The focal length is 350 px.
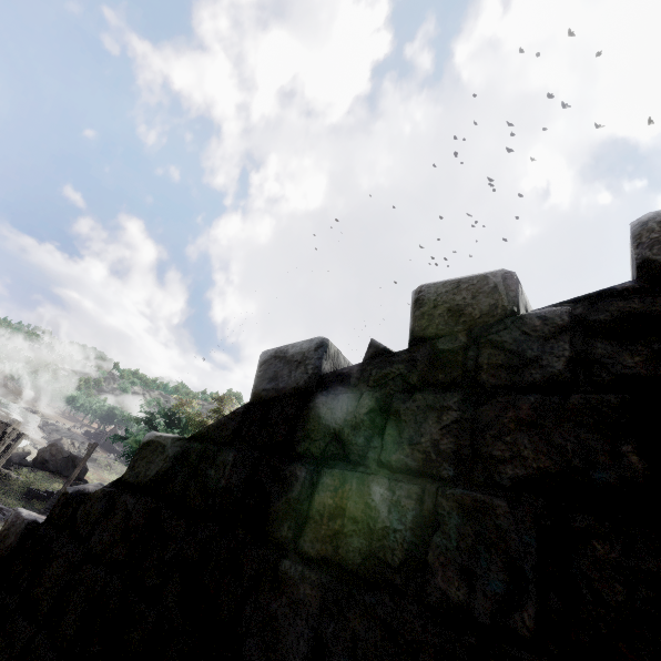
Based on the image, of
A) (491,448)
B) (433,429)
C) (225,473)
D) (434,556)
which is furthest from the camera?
(225,473)

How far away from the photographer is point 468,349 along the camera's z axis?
6.31 feet

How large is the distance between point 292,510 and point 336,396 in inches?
27.6

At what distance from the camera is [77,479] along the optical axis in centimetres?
4082

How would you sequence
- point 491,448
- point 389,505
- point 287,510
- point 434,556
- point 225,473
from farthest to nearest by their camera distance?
point 225,473 > point 287,510 > point 389,505 > point 491,448 > point 434,556

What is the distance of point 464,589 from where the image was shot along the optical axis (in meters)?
1.30

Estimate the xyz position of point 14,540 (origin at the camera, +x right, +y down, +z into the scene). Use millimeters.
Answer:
(-2928, 1952, 3306)

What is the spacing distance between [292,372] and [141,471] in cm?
155

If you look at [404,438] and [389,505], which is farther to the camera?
[404,438]

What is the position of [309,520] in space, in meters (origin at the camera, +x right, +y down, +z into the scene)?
(-0.11, 0.99, 1.84)

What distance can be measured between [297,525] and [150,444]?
1.84 meters

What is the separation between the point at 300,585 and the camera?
5.45ft

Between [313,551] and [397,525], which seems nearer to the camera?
[397,525]

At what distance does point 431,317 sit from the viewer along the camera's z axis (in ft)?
7.17

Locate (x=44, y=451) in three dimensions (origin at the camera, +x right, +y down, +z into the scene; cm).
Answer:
(-3199, 1362, 3997)

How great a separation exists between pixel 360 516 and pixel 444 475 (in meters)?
0.45

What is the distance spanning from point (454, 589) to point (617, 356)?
1.16 m

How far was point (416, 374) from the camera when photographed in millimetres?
2020

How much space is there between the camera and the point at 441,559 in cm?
140

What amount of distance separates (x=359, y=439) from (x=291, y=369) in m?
0.86

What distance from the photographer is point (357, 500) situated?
176 cm

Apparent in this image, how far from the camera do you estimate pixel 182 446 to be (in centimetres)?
285
